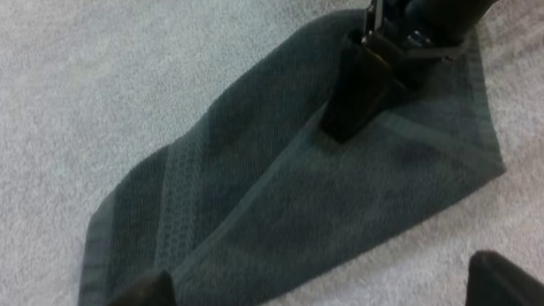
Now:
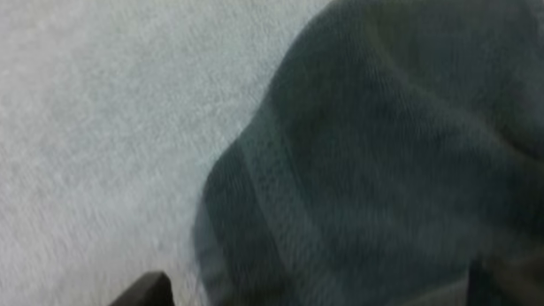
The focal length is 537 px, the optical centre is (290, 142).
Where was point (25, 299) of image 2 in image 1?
[40, 288]
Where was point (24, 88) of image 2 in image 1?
[53, 110]
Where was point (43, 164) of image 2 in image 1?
[65, 174]
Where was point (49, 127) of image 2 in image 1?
[73, 143]
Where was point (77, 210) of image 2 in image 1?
[92, 213]
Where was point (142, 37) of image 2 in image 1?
[157, 70]
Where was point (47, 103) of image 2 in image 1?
[72, 123]
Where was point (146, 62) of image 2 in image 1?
[159, 91]
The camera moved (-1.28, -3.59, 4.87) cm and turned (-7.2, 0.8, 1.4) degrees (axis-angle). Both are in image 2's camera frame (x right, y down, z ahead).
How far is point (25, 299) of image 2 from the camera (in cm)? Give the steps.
In image 1: (40, 288)
Lens distortion: small
Corrected for the turn = (40, 288) rotated by (7.2, -0.8, -1.4) degrees = (40, 224)
Parallax in y = 224 - 299 = -75 px
Pixels from centre = 224 - 142 = 82 px
Depth = (focal length * move down - pixels from centre * move ahead) / parallax = (537 * (-3.59) - 82 * 4.87) / (-75) = (-1927.83 - 399.34) / (-75) = -2327.17 / (-75) = 31.0 cm
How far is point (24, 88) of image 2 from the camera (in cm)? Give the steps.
In image 1: (53, 110)
Lens distortion: small
Corrected for the turn = (53, 110) rotated by (7.2, -0.8, -1.4) degrees = (39, 47)
Parallax in y = 47 - 88 = -41 px
Pixels from centre = 47 - 142 = -95 px
Depth = (focal length * move down - pixels from centre * move ahead) / parallax = (537 * (-3.59) - (-95) * 4.87) / (-41) = (-1927.83 - (-462.65)) / (-41) = -1465.18 / (-41) = 35.7 cm
